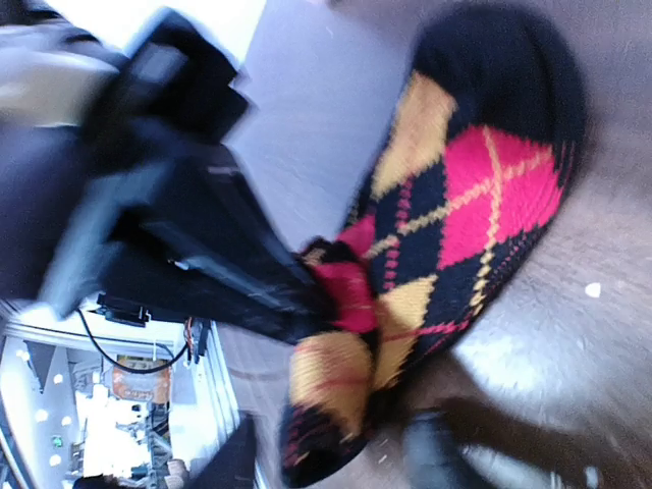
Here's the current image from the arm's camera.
Q1. Determine the distance from point (71,305) to point (225,267).
A: 1.4 inches
B: 2.0 inches
C: 0.7 inches
D: 1.0 inches
A1. B

Q2. Say the depth of point (477,88).
A: 1.9 inches
B: 5.9 inches
C: 3.4 inches
D: 10.3 inches
A2. C

Q3. What's the range from the camera to point (71,305)?
A: 2.0 inches
B: 1.3 inches
C: 0.8 inches
D: 3.2 inches
A3. D

Q4. Which lies at the greater depth: point (420,268) or point (518,251)?
A: point (518,251)
B: point (420,268)
A4. B

Q5. how about point (225,267), is it farther than 3 inches from the camera
A: No
B: Yes
A5. B

